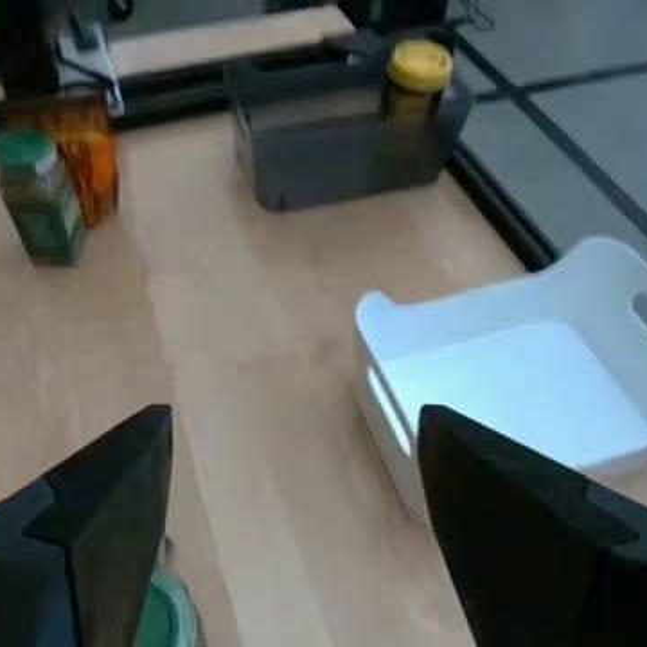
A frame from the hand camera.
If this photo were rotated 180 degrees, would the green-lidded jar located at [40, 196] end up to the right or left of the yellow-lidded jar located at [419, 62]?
Right
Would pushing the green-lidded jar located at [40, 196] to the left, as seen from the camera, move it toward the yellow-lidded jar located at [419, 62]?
No
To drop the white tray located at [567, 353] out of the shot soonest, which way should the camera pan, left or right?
Left
